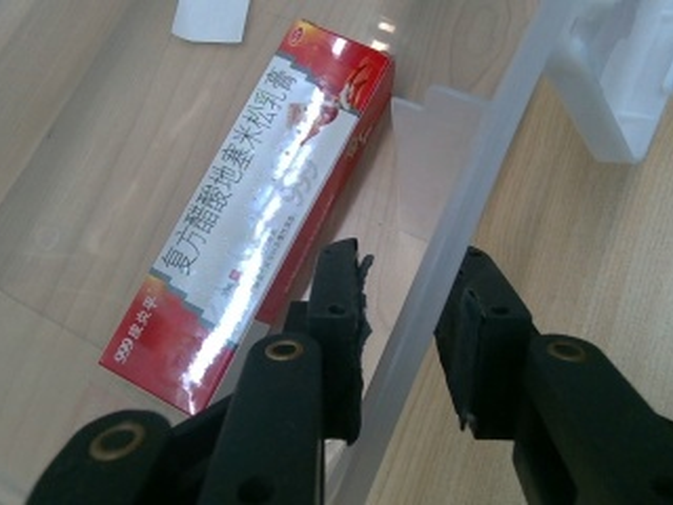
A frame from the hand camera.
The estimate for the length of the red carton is six inches.
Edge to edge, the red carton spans two inches.
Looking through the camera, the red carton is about six inches away.
